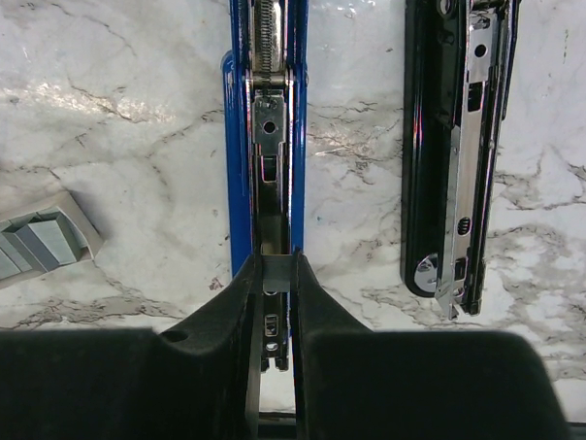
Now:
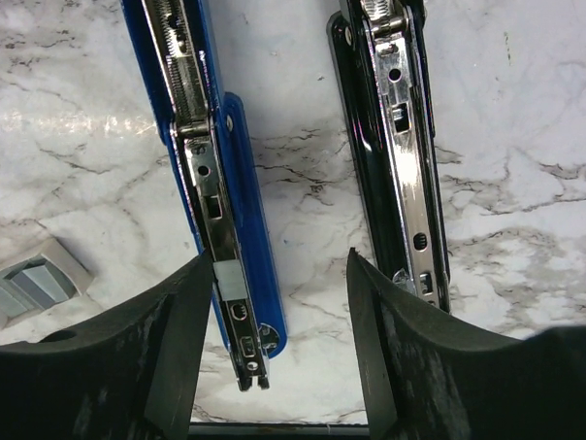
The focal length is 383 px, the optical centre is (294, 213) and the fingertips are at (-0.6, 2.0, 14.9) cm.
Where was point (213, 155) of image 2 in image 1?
[283, 112]
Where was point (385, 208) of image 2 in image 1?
[428, 191]
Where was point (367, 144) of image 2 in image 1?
[425, 123]
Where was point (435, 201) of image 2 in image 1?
[485, 186]
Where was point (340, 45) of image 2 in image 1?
[421, 16]
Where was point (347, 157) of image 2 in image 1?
[398, 136]
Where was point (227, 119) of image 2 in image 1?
[306, 75]
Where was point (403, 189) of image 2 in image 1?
[459, 170]
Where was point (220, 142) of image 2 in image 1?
[297, 98]
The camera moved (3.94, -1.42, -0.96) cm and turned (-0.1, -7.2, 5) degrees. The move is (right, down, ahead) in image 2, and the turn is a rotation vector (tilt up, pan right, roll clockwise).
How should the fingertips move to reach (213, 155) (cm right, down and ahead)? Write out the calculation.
In image 1: (283, 112)
Lens distortion: small
With the camera's turn undone = (283, 112) rotated by (0.1, 7.2, -5) degrees = (322, 110)
Disparity in x = 322 - 213 = 109 px
Pixels from centre = 322 - 294 = 28 px
Depth = (focal length × move right - pixels from centre × move ahead) / disparity = (383 × 3.94 - 28 × (-0.96)) / 109 = (1509.02 - (-26.88)) / 109 = 1535.9 / 109 = 14.1 cm
Right of the camera = (x - centre x) × depth / focal length = (213 - 294) × 14.1 / 383 = -3.0 cm
Down from the camera = (y - centre y) × depth / focal length = (155 - 213) × 14.1 / 383 = -2.1 cm
From the fingertips = (right, down, depth) - fingertips = (-3.0, -2.1, 14.1) - (-0.6, 2.0, 14.9) = (-2.4, -4.1, -0.8) cm
Would the fingertips close on that exact spot? no
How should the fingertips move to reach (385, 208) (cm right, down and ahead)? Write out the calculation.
In image 1: (428, 191)
Lens distortion: small
With the camera's turn undone = (428, 191) rotated by (0.1, 7.2, -5) degrees = (482, 175)
Disparity in x = 482 - 385 = 97 px
Pixels from centre = 482 - 294 = 188 px
Depth = (focal length × move right - pixels from centre × move ahead) / disparity = (383 × 3.94 - 188 × (-0.96)) / 97 = (1509.02 - (-180.48)) / 97 = 1689.5 / 97 = 17.4 cm
Right of the camera = (x - centre x) × depth / focal length = (385 - 294) × 17.4 / 383 = 4.1 cm
Down from the camera = (y - centre y) × depth / focal length = (208 - 213) × 17.4 / 383 = -0.2 cm
From the fingertips = (right, down, depth) - fingertips = (4.1, -0.2, 17.4) - (-0.6, 2.0, 14.9) = (4.7, -2.2, 2.5) cm
Would the fingertips close on that exact spot? no
